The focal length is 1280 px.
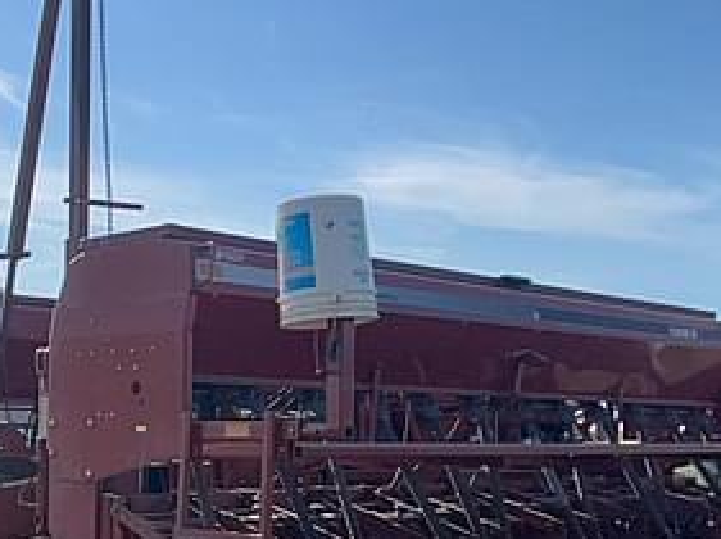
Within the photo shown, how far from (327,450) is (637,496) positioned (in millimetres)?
2989

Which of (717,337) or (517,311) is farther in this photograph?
(717,337)

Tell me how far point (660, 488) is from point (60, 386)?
3.54 m

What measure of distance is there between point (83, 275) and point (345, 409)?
1490 millimetres

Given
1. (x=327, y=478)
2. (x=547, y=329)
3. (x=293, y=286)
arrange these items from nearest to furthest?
(x=293, y=286), (x=327, y=478), (x=547, y=329)

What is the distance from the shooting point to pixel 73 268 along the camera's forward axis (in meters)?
5.53

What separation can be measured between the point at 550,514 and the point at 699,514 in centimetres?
132

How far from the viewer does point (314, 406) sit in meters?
6.33

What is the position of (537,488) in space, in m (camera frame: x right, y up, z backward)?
(0.92, -1.15, -6.77)

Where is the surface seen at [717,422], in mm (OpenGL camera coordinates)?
(2248, -984, -8436)

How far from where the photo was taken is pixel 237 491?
5.43m

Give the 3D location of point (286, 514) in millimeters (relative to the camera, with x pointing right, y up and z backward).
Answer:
(-311, -1034, -5346)

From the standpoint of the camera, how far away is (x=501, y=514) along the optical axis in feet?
19.1

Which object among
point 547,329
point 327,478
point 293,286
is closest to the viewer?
point 293,286

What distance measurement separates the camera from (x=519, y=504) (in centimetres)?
632

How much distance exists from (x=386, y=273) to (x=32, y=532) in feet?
6.74

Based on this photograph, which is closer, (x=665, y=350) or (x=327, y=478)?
(x=327, y=478)

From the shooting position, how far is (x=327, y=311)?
4498mm

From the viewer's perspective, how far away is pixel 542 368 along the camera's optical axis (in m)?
7.17

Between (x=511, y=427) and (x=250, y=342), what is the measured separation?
189 cm

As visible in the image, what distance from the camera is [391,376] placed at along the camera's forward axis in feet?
21.2

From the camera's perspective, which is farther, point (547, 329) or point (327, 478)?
point (547, 329)

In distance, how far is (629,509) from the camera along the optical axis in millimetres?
6945
